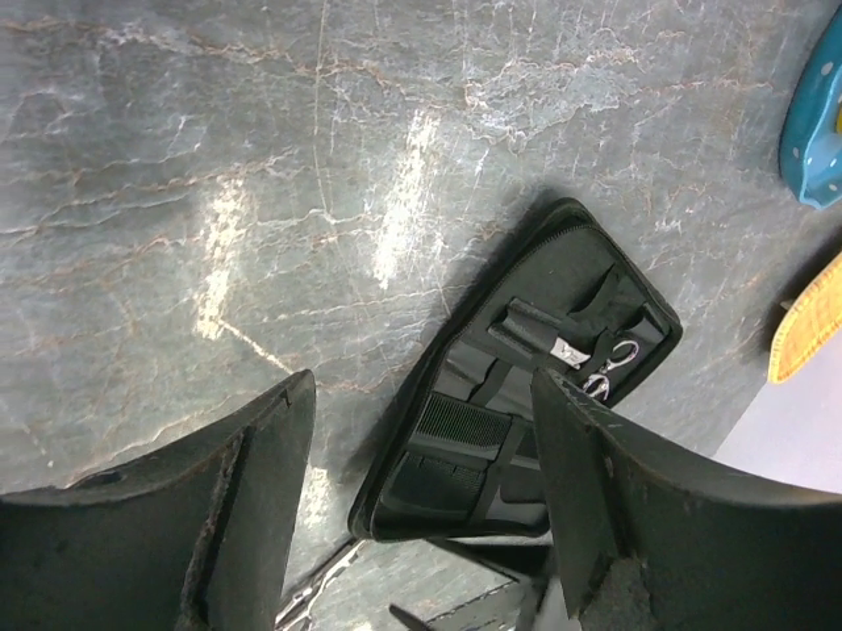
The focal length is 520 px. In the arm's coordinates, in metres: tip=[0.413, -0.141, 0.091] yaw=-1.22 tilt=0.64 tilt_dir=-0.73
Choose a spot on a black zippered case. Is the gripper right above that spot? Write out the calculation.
Black zippered case: at (457, 473)
Spot straight below the gripper: (312, 268)
Gap right in the image ≈ 0.068 m
Gap up in the image ≈ -0.162 m
Image right, in the arm's axes = (cos(yaw), sin(yaw)) = (cos(-1.22), sin(-1.22)) = (0.344, -0.939)
Image up, in the arm's axes = (-sin(yaw), cos(yaw)) = (0.939, 0.344)
Move = gap right × image right + gap up × image up = 0.068 × (0.344, -0.939) + (-0.162) × (0.939, 0.344) = (-0.129, -0.120) m
New position = tip + move = (0.413, -0.141) + (-0.129, -0.120) = (0.284, -0.261) m
Length of the move = √((-0.129)² + (-0.120)²) = 0.176 m
Lined up (within 0.02 m)? 0.176 ≥ 0.02, so no
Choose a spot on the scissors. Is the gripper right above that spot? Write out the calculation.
Scissors: at (615, 360)
Spot straight below the gripper: (312, 268)
Gap right in the image ≈ 0.209 m
Gap up in the image ≈ -0.136 m
Image right, in the arm's axes = (cos(yaw), sin(yaw)) = (cos(-1.22), sin(-1.22)) = (0.344, -0.939)
Image up, in the arm's axes = (-sin(yaw), cos(yaw)) = (0.939, 0.344)
Move = gap right × image right + gap up × image up = 0.209 × (0.344, -0.939) + (-0.136) × (0.939, 0.344) = (-0.056, -0.243) m
New position = tip + move = (0.413, -0.141) + (-0.056, -0.243) = (0.357, -0.384) m
Length of the move = √((-0.056)² + (-0.243)²) = 0.249 m
Lined up (within 0.02 m)? 0.249 ≥ 0.02, so no
